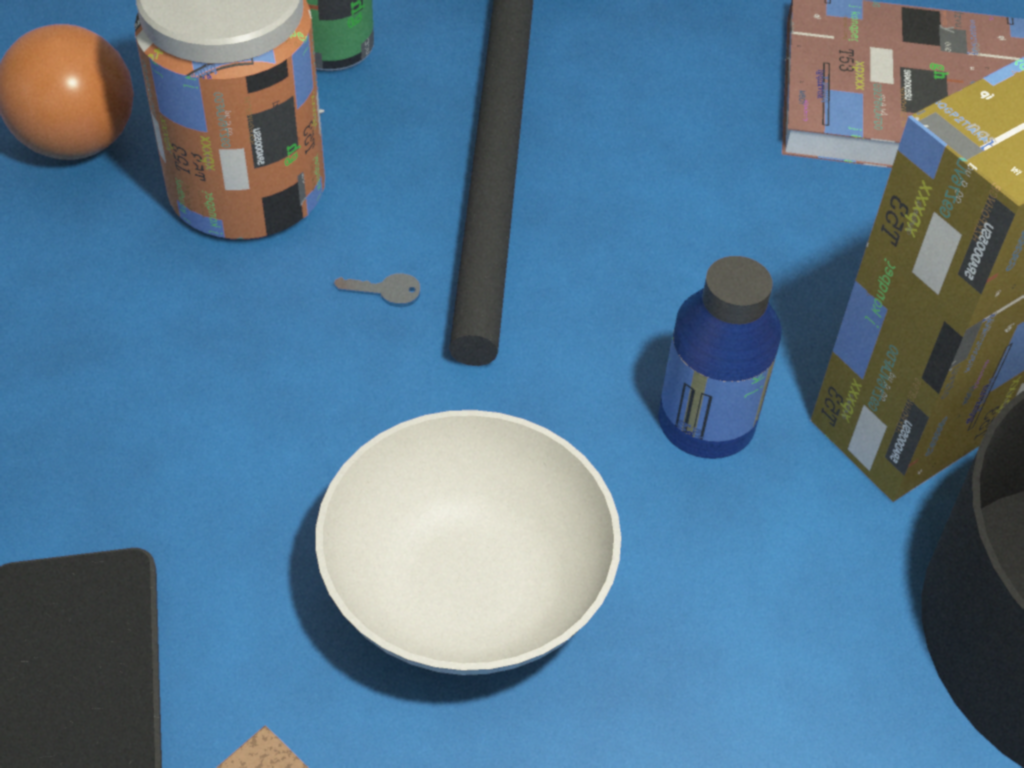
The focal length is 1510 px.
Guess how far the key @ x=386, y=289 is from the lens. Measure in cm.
80.4 cm
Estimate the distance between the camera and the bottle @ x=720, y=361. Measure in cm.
69.0 cm
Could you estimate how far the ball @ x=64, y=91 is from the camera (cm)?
80.6 cm
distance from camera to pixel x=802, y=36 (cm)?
91.9 cm
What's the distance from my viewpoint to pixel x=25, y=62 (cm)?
80.6 cm
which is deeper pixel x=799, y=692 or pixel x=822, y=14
Pixel x=822, y=14
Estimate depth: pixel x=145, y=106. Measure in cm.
89.0 cm
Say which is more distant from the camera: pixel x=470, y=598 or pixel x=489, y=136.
Pixel x=489, y=136
